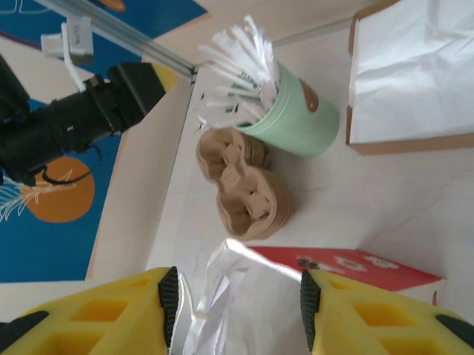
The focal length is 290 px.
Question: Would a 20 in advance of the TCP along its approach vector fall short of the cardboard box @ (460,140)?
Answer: Nope

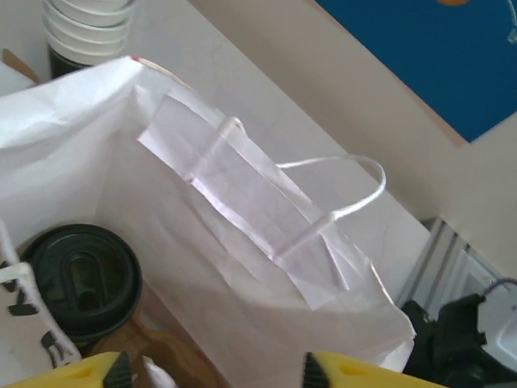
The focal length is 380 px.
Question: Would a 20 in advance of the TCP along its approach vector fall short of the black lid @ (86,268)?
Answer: Nope

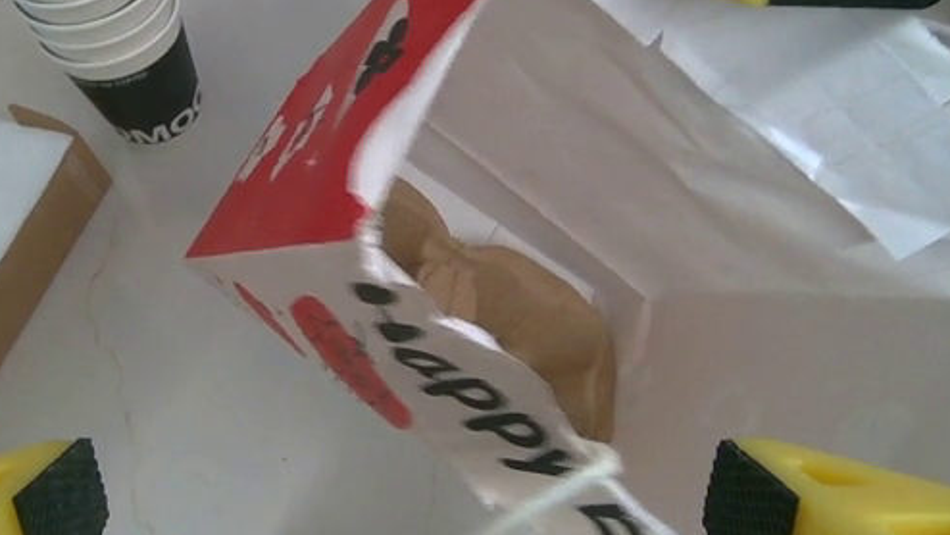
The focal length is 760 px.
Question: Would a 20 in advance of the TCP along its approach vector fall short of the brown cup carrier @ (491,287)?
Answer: Nope

